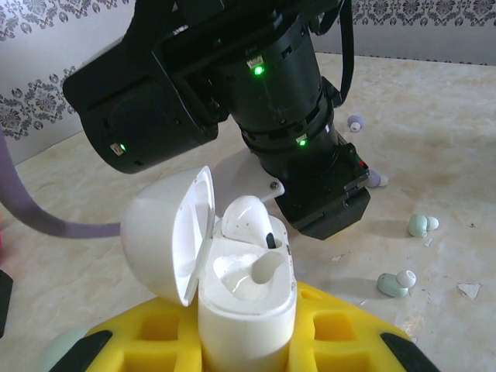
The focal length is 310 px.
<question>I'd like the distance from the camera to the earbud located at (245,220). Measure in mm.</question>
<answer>77mm</answer>
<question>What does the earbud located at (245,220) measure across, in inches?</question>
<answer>0.5in</answer>
